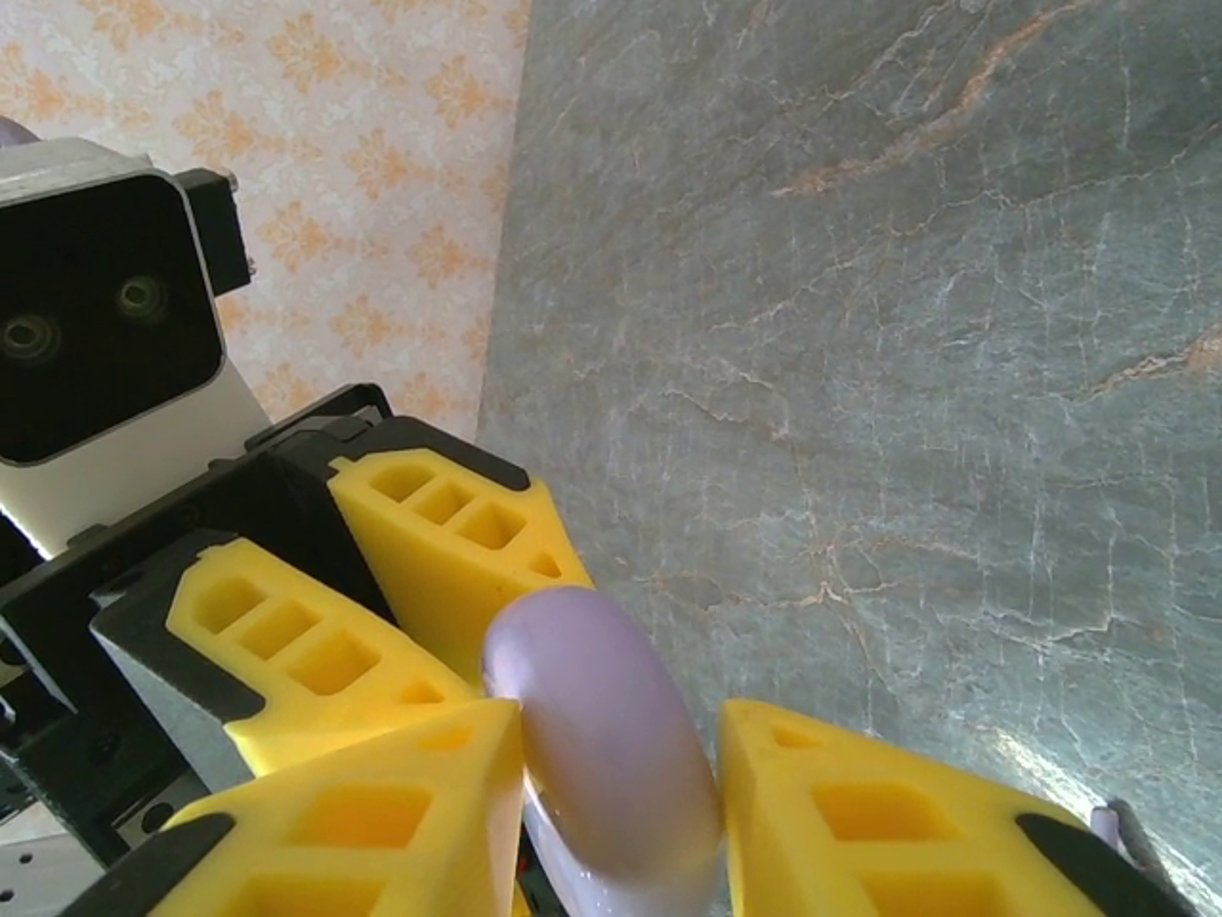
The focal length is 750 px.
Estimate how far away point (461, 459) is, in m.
0.151
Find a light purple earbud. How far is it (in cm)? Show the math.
Location: (617, 765)
Edge pixels: (529, 779), (694, 731)
Apparent size = √((694 - 529)² + (779 - 731)²) = 172 px
Real size ≈ 2.1 cm
Distance = focal length · real size / apparent size = 750 · 2.1 / 172 = 9.2 cm
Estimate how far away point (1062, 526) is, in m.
0.208
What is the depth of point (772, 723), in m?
0.082
